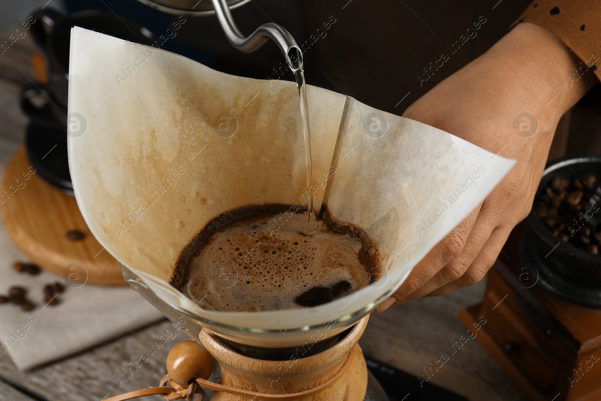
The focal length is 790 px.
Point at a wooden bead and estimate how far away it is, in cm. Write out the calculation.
Location: (189, 362)
Opposite edges: (167, 368), (210, 356)
Size in pixels = sqrt((210 - 167)^2 + (368 - 356)^2) = 45 px
Real size: about 1.9 cm
Distance from the camera = focal length * real size / size in pixels = 790 * 1.9 / 45 = 33.4 cm
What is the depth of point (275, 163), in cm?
35.9
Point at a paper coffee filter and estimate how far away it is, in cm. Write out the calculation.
Location: (251, 157)
Opposite edges: (71, 133), (473, 208)
Size in pixels = sqrt((473 - 71)^2 + (208 - 133)^2) = 409 px
Real size: about 17.2 cm
Distance from the camera = focal length * real size / size in pixels = 790 * 17.2 / 409 = 33.2 cm
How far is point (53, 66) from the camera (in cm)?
47.0
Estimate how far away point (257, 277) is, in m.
0.344
